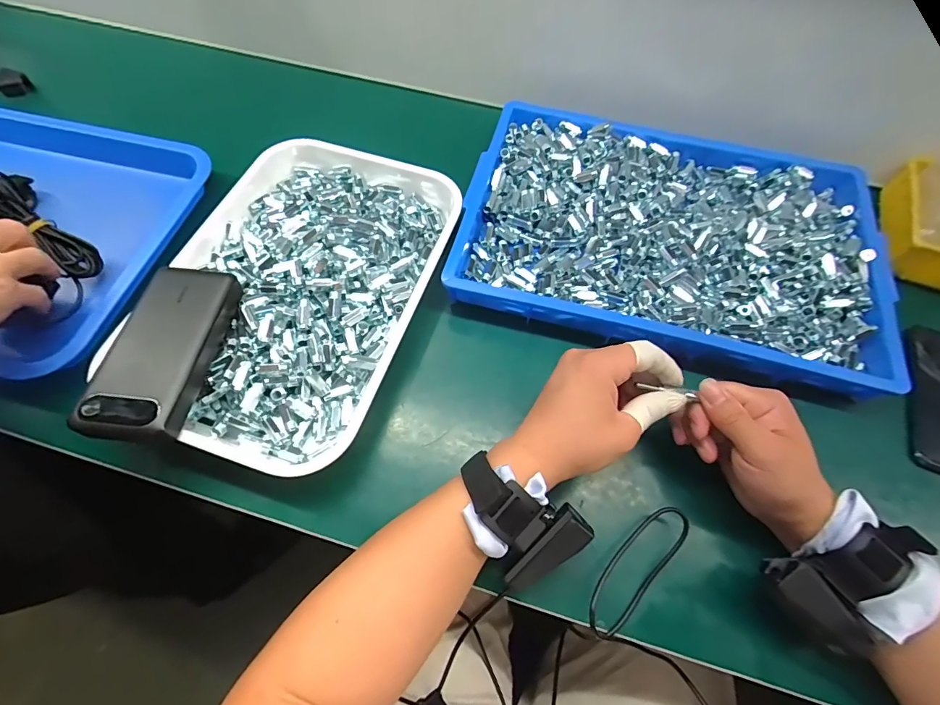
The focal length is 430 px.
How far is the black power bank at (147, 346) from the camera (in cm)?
35.4
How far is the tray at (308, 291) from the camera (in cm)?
42.3
